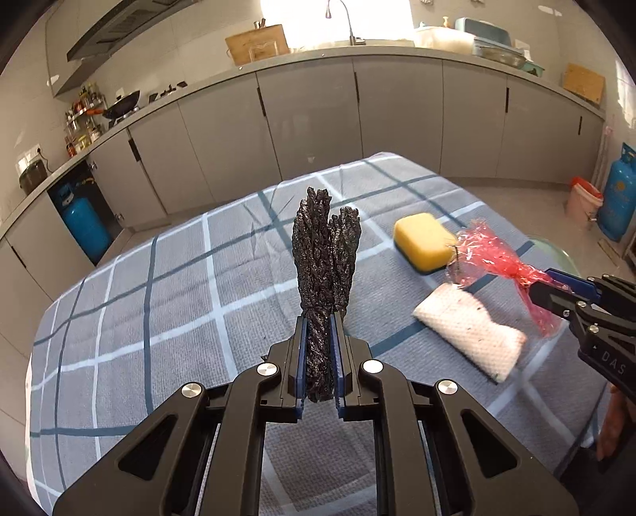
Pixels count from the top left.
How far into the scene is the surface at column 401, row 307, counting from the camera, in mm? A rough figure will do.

216

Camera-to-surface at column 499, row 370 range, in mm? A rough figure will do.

138

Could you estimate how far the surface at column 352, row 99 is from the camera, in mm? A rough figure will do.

907

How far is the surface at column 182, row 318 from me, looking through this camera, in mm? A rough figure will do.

242

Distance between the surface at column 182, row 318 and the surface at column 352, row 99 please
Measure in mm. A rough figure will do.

1072

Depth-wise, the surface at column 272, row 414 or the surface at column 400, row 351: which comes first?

surface at column 272, row 414

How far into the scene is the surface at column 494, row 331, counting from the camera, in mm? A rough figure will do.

156

